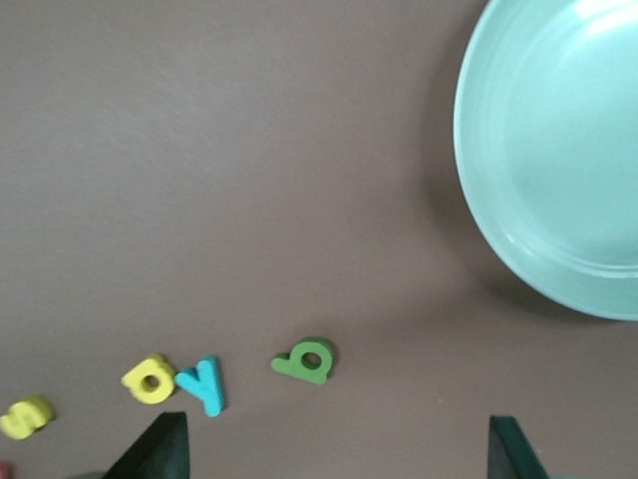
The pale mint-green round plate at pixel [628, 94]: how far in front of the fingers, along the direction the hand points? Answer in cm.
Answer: approx. 10.9 centimetres
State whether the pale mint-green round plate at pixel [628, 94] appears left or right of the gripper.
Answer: right
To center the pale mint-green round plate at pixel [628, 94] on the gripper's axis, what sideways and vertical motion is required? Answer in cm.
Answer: right 14.0 centimetres and up 12.3 centimetres
